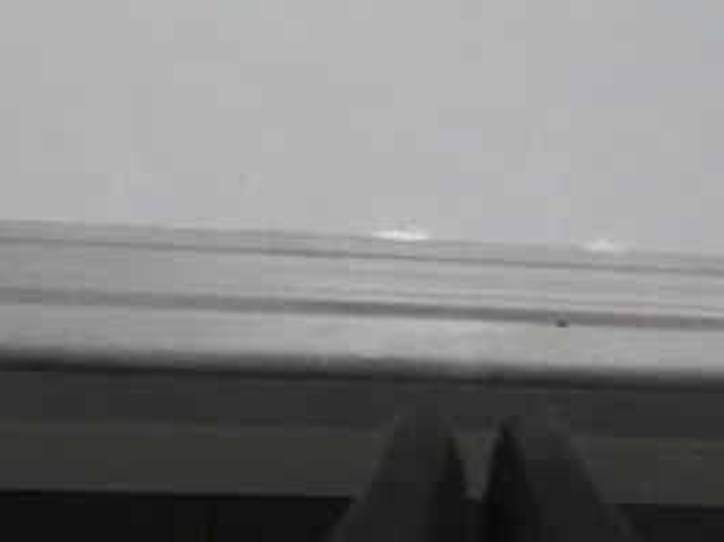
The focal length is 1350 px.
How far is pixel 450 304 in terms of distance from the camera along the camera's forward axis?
0.20 metres

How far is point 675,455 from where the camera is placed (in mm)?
218

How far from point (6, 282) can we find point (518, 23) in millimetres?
83

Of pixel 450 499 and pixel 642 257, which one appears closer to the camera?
pixel 450 499

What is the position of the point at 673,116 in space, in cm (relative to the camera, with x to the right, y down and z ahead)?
(4.8, -2.4, 20.5)

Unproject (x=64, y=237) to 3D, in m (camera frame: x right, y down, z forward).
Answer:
(-0.042, -0.005, 0.200)

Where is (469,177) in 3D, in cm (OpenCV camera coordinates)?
(1.6, -1.4, 20.4)

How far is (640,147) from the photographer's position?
0.673 ft

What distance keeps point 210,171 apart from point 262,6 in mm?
26

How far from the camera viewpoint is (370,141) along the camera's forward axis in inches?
7.98

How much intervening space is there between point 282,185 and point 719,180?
2.65 inches

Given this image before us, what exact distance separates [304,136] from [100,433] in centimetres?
5.3

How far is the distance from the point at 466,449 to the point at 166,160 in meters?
0.11

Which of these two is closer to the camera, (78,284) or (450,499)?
(450,499)

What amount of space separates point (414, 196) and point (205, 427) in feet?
0.15

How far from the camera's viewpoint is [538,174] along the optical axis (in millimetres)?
204

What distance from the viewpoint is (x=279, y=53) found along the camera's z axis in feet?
0.66

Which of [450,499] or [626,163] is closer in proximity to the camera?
[450,499]

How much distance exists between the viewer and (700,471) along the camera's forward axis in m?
0.22

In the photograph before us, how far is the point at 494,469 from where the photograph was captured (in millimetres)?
102

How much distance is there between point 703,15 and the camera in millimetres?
205
